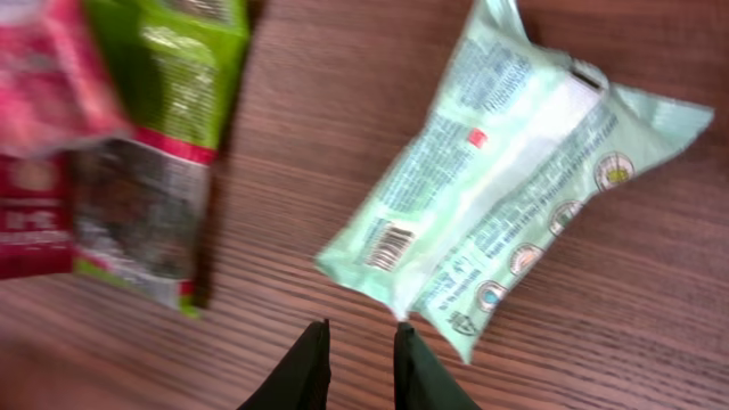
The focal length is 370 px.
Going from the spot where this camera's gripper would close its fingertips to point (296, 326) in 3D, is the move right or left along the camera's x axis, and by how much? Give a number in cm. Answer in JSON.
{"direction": "left", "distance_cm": 3.5}

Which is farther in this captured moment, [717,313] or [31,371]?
[31,371]

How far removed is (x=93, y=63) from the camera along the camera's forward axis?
0.534 feet

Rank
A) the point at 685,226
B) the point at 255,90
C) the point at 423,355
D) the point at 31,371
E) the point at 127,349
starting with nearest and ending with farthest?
the point at 423,355, the point at 685,226, the point at 255,90, the point at 127,349, the point at 31,371

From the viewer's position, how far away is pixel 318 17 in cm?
16.3

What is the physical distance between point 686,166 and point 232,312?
0.729ft

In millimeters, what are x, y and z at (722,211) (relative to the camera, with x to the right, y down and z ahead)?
(134, 3, 136)

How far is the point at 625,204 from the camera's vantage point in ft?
0.474

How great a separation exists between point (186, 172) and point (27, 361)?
0.762 feet

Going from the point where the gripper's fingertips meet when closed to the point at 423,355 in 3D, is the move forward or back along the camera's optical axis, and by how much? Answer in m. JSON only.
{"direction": "back", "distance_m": 0.022}

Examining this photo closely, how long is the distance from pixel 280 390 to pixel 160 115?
16.7 centimetres

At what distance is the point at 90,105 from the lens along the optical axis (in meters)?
0.162

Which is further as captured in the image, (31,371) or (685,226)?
(31,371)

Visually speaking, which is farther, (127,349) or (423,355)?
(127,349)

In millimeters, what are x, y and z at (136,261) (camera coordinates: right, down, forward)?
(-118, 30, 192)

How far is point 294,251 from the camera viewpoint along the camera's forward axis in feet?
0.627

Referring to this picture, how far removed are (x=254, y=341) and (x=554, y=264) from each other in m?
0.162

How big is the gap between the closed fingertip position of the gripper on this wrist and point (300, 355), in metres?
0.026

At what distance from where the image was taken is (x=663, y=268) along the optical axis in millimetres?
145

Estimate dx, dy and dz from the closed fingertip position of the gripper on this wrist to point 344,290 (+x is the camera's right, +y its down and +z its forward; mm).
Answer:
(-8, 9, 93)

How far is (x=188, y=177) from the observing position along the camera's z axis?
18.3 centimetres

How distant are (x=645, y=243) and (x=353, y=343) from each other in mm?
138

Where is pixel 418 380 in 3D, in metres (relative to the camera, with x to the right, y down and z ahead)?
(0.010, 0.031, 0.063)

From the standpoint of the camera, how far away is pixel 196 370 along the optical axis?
0.229m

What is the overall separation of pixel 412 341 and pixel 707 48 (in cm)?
14.6

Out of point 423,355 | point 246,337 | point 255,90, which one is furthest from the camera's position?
point 246,337

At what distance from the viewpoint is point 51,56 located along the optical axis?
0.156 meters
